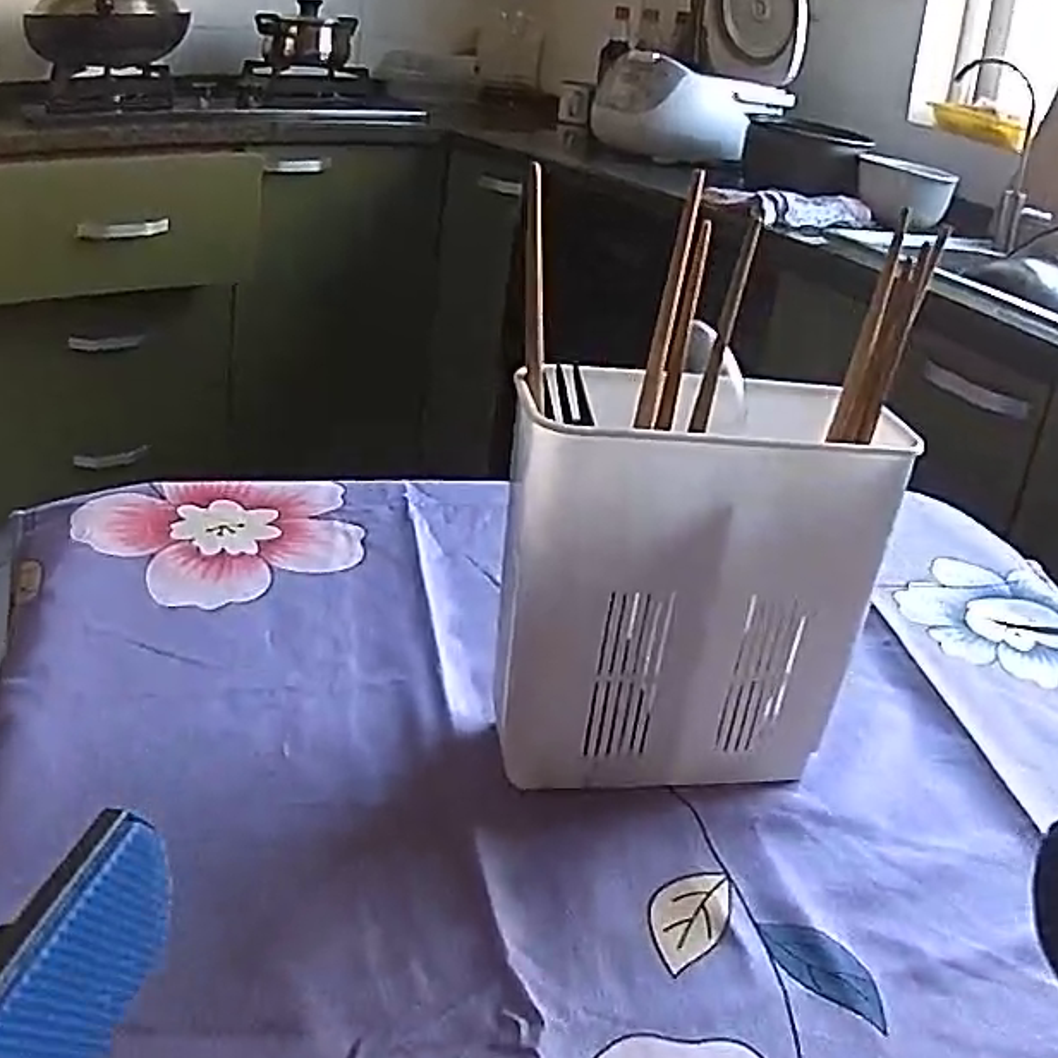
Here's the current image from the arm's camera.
**The purple floral cloth seen at 334,782 would fall on which page of a book spread, right or left, if the image is printed mirrored?**
right

**If you stood where the camera is, facing the same way, which way, left or right, would you turn your head to look straight at the purple floral cloth seen at 334,782?**
left

**Imagine arms parked at each side of the frame. Which arm, left or right, would need to stretch more to reach the white slotted utensil holder seen at 693,591?**
left

**Pushing it away from the image centre, which direction does the white slotted utensil holder seen at 693,591 go: left or right?**
right

